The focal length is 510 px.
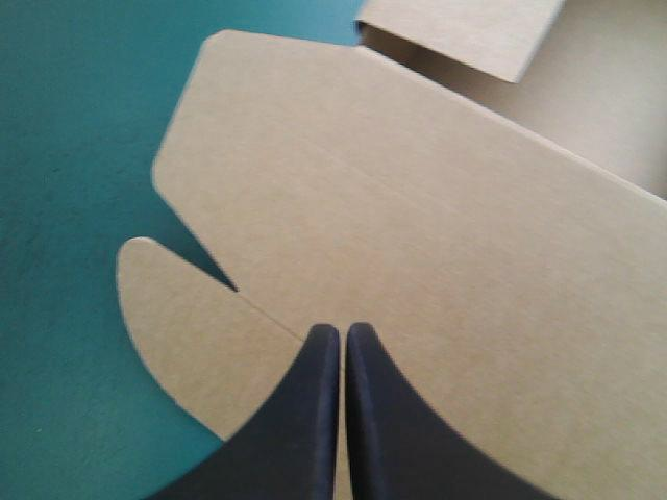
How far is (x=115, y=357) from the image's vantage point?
396 mm

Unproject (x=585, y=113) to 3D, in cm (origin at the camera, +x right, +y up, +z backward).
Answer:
(18.2, 8.1, -37.5)

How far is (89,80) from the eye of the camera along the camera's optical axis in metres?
0.462

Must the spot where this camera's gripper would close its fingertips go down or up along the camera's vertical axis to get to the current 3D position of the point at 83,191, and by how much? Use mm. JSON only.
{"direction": "up", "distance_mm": 61}

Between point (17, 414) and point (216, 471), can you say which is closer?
point (216, 471)

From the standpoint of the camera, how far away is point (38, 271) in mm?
425

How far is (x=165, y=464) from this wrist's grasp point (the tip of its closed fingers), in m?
0.308

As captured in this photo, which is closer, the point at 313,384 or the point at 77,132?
the point at 313,384

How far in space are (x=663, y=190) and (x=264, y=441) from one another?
367 mm

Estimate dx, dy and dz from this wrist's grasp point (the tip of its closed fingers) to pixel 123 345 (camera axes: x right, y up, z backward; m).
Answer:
(-0.161, -0.060, -0.275)

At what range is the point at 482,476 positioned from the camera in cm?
6.4

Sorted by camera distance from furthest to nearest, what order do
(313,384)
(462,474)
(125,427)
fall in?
(125,427) → (313,384) → (462,474)

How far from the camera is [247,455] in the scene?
70 mm

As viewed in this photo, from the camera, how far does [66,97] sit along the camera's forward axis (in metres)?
0.462

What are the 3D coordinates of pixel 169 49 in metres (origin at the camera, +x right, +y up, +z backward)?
(-0.143, 0.155, -0.455)

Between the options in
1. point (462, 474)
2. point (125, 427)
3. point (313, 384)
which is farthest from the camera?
point (125, 427)

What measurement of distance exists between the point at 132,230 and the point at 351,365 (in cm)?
36.1

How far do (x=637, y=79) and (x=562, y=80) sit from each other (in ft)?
0.165

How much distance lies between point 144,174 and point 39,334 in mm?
151

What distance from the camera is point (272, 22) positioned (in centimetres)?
44.3

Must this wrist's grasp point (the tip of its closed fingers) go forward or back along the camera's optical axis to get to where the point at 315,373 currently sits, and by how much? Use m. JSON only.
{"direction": "back", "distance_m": 0.029}

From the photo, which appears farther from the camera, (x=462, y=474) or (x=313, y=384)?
(x=313, y=384)

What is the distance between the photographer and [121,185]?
1.419 ft

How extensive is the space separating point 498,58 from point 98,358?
0.351 meters

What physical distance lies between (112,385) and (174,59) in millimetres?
274

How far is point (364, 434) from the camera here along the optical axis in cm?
7.9

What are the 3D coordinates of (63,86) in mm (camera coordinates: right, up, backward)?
(-241, 124, -465)
